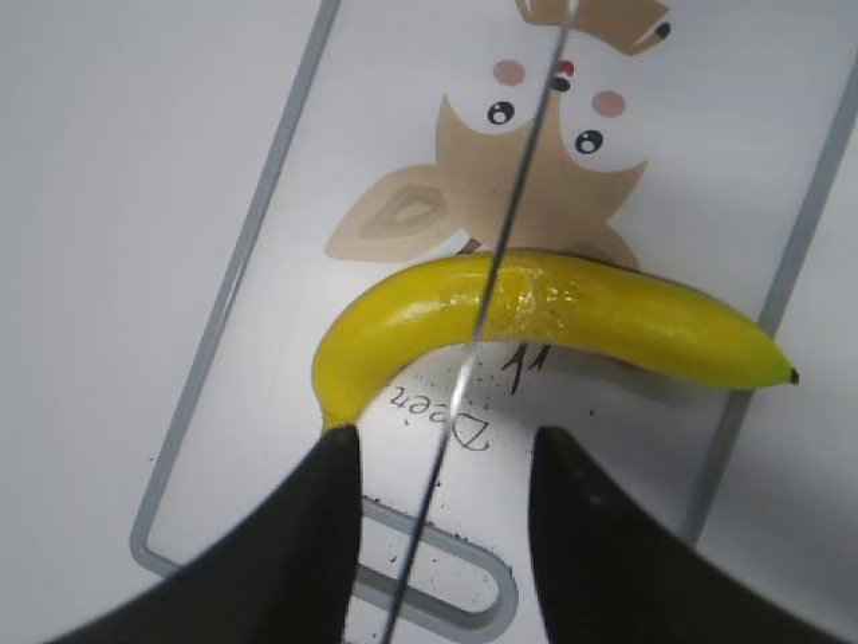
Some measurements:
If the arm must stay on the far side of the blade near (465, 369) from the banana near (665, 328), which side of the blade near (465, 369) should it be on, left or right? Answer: left
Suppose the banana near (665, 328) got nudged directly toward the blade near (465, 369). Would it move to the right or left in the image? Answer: left
